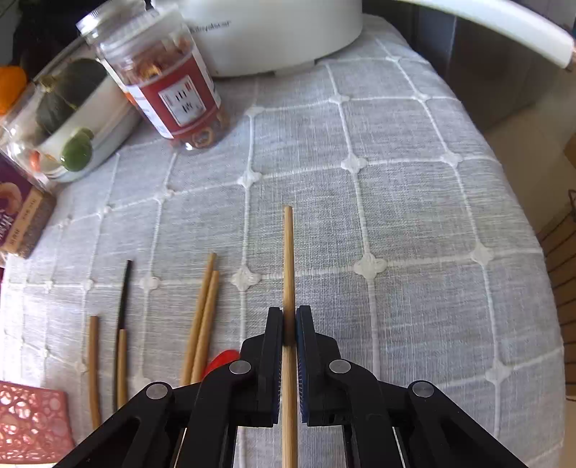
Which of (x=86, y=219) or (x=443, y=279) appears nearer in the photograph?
(x=443, y=279)

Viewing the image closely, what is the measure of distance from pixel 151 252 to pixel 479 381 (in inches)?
9.00

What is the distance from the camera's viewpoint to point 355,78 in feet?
0.684

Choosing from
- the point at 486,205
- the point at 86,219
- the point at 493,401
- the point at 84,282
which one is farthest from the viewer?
the point at 86,219

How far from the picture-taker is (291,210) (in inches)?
6.54

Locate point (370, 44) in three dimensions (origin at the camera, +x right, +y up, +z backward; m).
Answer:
(0.089, 0.220, -0.229)

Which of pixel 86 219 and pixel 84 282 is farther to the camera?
pixel 86 219

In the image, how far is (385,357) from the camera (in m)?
0.124

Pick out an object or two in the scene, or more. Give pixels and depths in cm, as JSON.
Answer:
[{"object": "bamboo chopstick", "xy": [288, 252], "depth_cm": 14.1}, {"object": "cloth", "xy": [414, 216], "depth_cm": 15.1}]

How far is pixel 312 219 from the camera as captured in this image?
164 mm

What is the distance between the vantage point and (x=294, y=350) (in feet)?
0.317

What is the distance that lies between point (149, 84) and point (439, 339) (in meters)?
0.233

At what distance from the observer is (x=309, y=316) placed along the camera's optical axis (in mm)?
93

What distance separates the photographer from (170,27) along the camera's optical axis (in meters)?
0.113

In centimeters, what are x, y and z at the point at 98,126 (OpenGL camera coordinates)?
(-18.4, 11.1, -19.2)

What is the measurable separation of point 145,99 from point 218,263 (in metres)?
0.127

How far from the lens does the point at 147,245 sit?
18.2cm

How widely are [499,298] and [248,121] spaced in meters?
0.224
